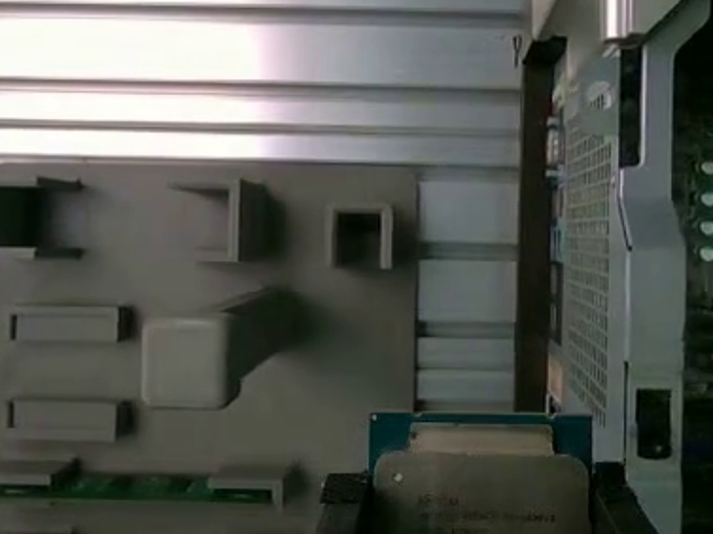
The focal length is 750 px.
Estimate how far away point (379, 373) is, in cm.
37.6
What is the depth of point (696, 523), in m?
0.30
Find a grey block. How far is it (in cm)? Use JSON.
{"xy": [34, 322], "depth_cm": 36.6}
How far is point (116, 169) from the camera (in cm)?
38.0
